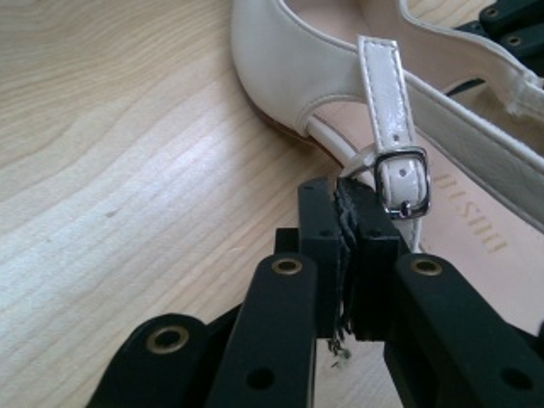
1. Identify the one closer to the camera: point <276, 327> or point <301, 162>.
point <276, 327>
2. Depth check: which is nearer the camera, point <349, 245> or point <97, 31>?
point <349, 245>
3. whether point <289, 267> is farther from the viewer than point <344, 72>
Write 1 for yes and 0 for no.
0
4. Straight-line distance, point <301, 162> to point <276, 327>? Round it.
0.11m
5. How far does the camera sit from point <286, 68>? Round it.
0.13m
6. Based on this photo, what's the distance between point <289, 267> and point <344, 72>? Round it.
0.07m
